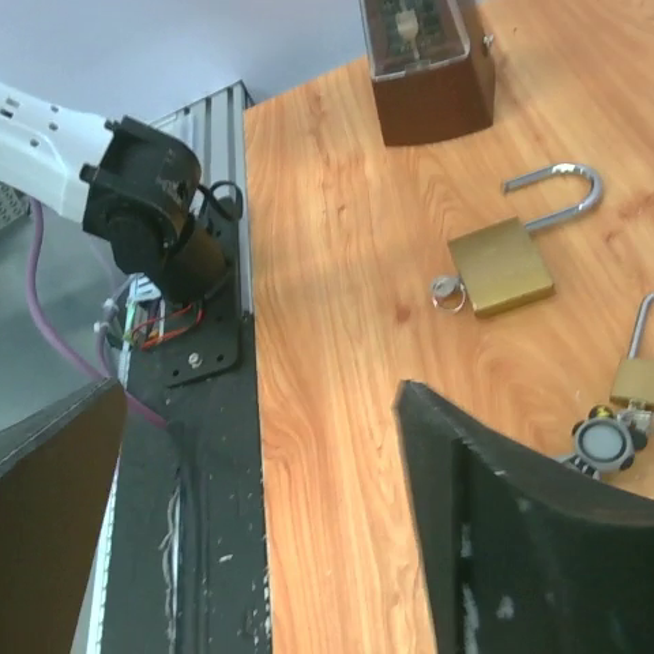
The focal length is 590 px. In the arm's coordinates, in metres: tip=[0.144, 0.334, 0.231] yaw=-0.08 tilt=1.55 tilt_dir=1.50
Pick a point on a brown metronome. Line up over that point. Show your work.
Brown metronome: at (428, 41)
Spot straight below the gripper: (436, 595)
Offset right in the image ≈ 0.072 m
Offset up in the image ≈ 0.363 m
Image right, in the arm's axes = (cos(yaw), sin(yaw)) = (cos(-0.08), sin(-0.08)) = (0.997, -0.080)
Image up, in the arm's axes = (-sin(yaw), cos(yaw)) = (0.080, 0.997)
Move = offset right · image right + offset up · image up = 0.072 · (0.997, -0.080) + 0.363 · (0.080, 0.997) = (0.101, 0.356) m
Target = tip + move = (0.144, 0.334) + (0.101, 0.356) = (0.245, 0.690) m
Distance to move = √(0.101² + 0.356²) = 0.370 m
Lined up before the move (within 0.02 m)? 0.370 ≥ 0.02, so no
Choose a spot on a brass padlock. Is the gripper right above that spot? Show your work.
Brass padlock: at (649, 380)
Spot straight below the gripper: (436, 595)
Offset right in the image ≈ 0.130 m
Offset up in the image ≈ 0.091 m
Image right, in the arm's axes = (cos(yaw), sin(yaw)) = (cos(-0.08), sin(-0.08)) = (0.997, -0.080)
Image up, in the arm's axes = (-sin(yaw), cos(yaw)) = (0.080, 0.997)
Move = offset right · image right + offset up · image up = 0.130 · (0.997, -0.080) + 0.091 · (0.080, 0.997) = (0.137, 0.080) m
Target = tip + move = (0.144, 0.334) + (0.137, 0.080) = (0.281, 0.414) m
Distance to move = √(0.137² + 0.080²) = 0.159 m
Lined up (within 0.02 m)? 0.159 ≥ 0.02, so no
